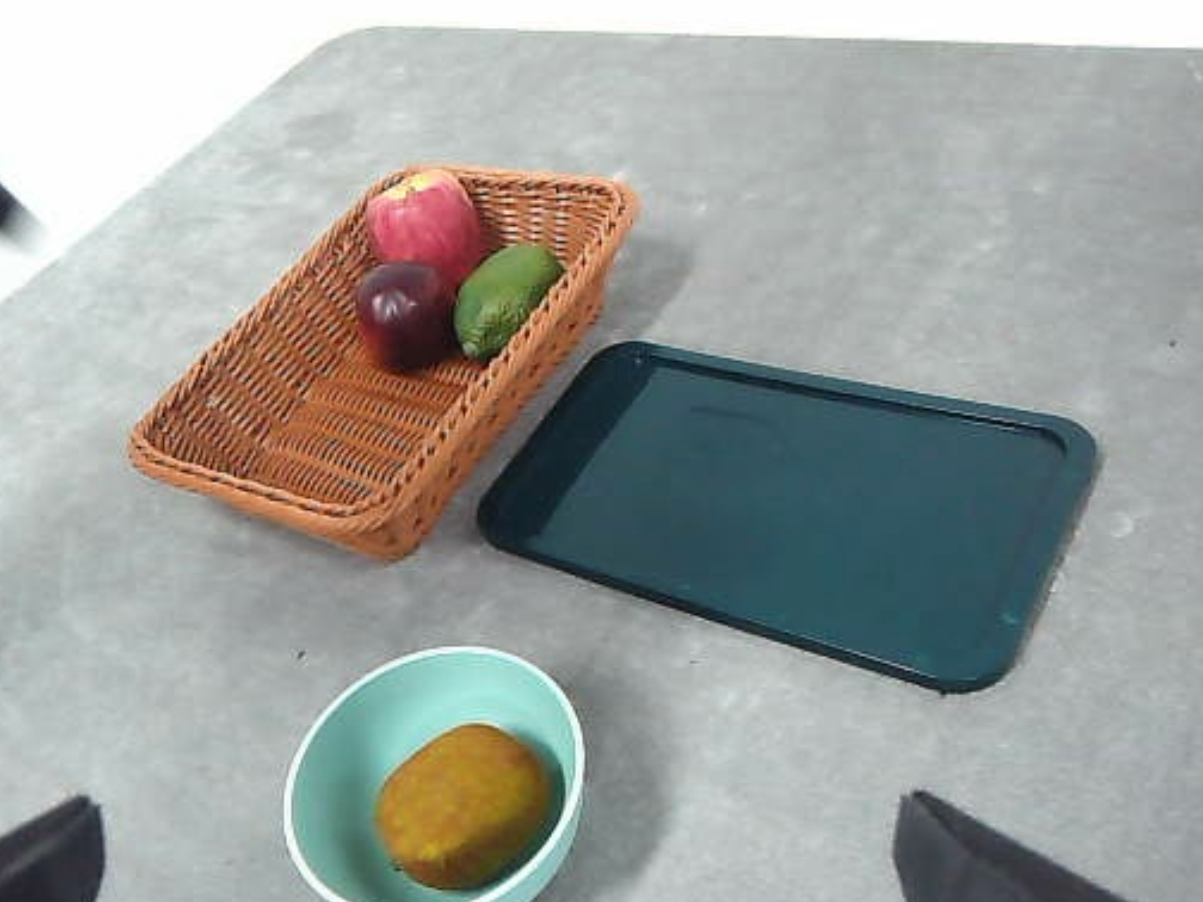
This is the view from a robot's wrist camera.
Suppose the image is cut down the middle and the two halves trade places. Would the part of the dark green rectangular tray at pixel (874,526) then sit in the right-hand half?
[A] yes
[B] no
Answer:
[B] no
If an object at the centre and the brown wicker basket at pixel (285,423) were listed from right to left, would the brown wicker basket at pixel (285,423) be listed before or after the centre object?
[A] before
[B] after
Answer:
[B] after
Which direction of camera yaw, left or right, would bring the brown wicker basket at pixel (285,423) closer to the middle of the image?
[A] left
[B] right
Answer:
[A] left
